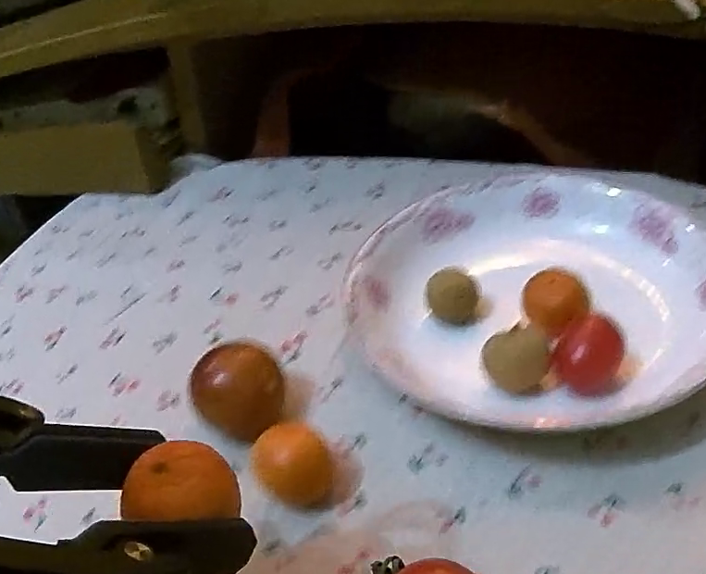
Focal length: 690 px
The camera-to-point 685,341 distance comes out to 28.0 centimetres.
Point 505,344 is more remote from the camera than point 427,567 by 14.3 centimetres.
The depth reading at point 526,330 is 27.5 centimetres.
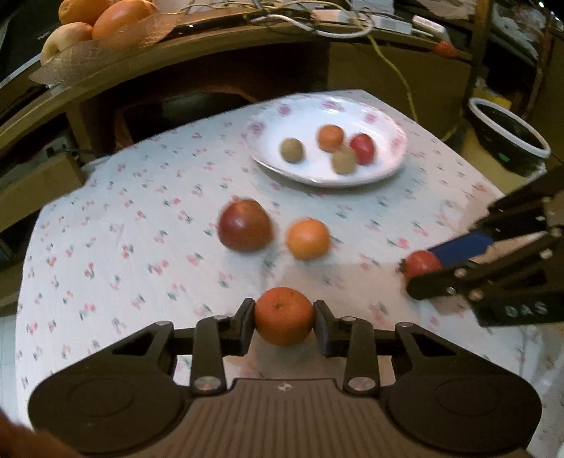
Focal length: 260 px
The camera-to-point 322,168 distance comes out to 25.9 centimetres.
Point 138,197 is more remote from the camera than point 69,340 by 9.9 centimetres.
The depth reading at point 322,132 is 26.2 centimetres.
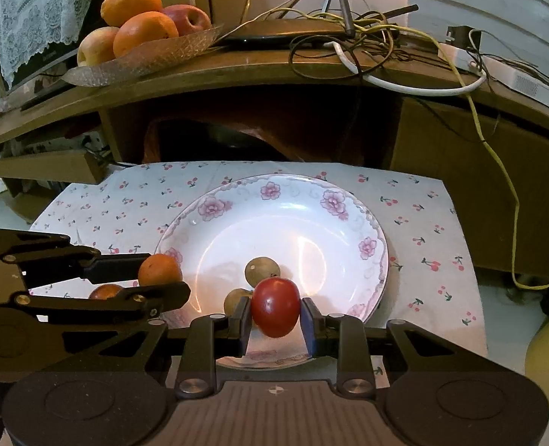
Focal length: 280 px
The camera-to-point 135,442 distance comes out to 3.3 centimetres.
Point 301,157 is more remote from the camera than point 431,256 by 14.9 centimetres.
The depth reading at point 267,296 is 13.5 centimetres.
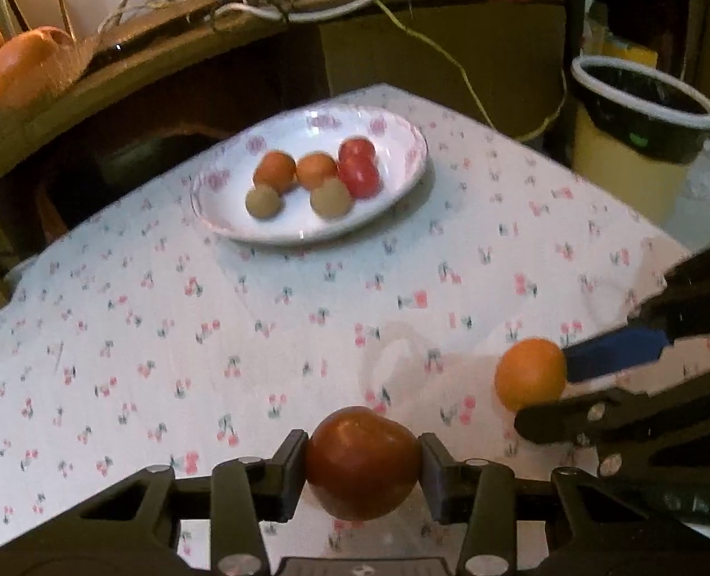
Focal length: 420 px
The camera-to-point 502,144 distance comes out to 35.1 centimetres.
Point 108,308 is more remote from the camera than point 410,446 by 15.4 centimetres.
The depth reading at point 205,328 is 25.4 centimetres.
